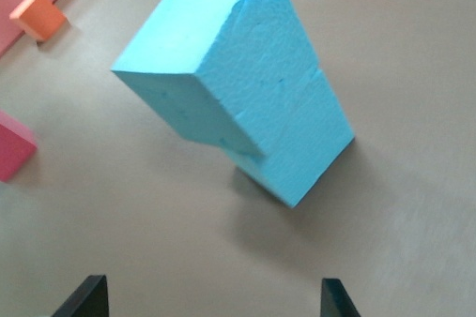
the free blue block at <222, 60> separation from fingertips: 99 mm
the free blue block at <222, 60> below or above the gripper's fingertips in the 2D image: above
